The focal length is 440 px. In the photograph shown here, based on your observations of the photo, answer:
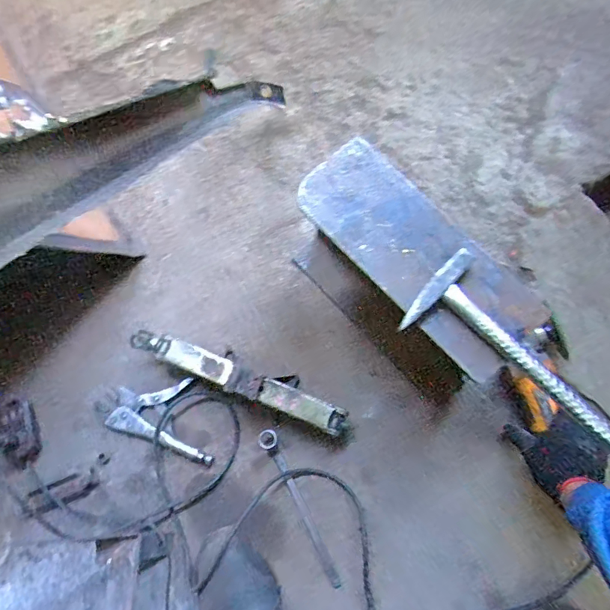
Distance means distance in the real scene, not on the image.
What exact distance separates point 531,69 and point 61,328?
97.3 centimetres

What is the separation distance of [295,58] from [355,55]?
12.1cm

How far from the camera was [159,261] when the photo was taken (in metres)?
0.790

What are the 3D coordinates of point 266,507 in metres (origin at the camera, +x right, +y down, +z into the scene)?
(-0.061, 0.319, 0.698)

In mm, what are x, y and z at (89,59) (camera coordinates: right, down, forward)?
(-435, -495, 900)

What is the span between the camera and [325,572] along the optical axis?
2.213ft

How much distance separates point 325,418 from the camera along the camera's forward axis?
665 mm

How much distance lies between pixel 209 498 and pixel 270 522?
10.4 cm

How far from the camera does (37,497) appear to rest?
2.247 feet

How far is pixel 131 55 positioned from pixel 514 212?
0.810 m

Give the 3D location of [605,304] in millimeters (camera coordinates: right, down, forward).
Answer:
(504, -1, 744)

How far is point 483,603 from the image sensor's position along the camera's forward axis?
65.0cm

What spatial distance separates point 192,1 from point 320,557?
1078 millimetres

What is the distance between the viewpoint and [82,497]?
695 millimetres

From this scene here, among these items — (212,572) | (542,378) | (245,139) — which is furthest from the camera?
(245,139)

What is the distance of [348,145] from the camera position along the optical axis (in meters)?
0.570

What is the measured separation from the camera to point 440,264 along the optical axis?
51.9cm

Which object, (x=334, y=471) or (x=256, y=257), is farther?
(x=256, y=257)

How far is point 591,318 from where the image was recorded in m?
0.762

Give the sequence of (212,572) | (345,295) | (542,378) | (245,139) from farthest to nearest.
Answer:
(245,139) → (345,295) → (212,572) → (542,378)

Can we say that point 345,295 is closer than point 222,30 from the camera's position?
Yes

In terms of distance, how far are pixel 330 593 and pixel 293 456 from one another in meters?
0.205

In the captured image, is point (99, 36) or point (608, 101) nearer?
point (608, 101)
